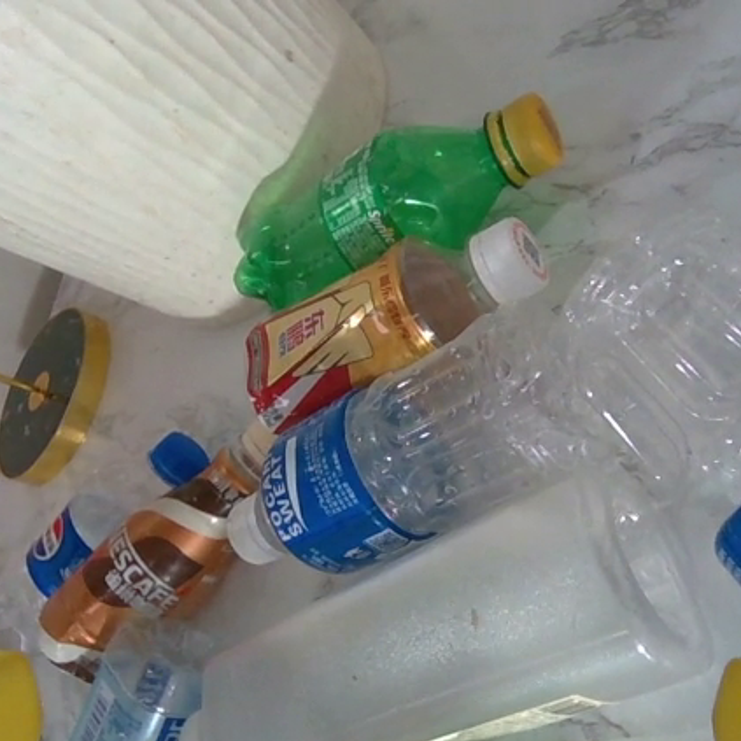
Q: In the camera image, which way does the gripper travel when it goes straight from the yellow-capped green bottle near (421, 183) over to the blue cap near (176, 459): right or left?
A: left
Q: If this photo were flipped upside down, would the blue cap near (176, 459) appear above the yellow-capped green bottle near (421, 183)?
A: yes
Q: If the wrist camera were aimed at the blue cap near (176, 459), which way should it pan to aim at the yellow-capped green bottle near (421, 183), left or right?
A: right
